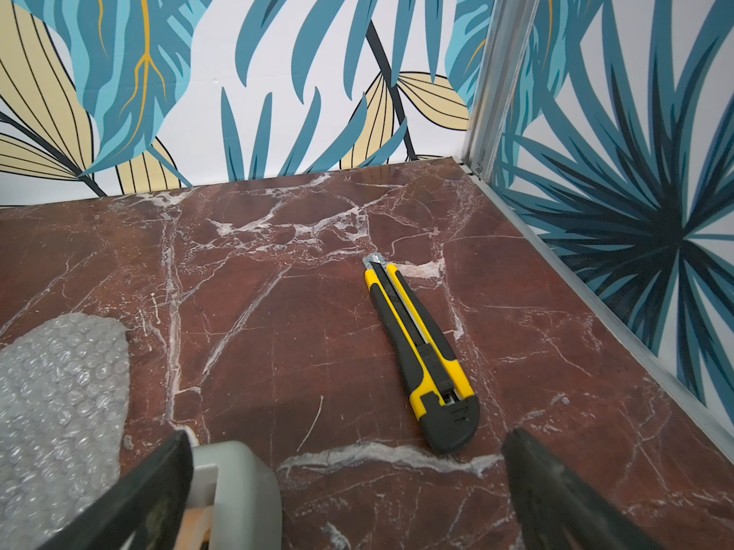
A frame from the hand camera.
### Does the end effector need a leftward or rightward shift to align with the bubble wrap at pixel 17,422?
Left.

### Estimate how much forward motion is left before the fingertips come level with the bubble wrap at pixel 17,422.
2.9 in.

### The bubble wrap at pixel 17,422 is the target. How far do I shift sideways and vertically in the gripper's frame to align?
Left by 8.4 in / down by 3.4 in.

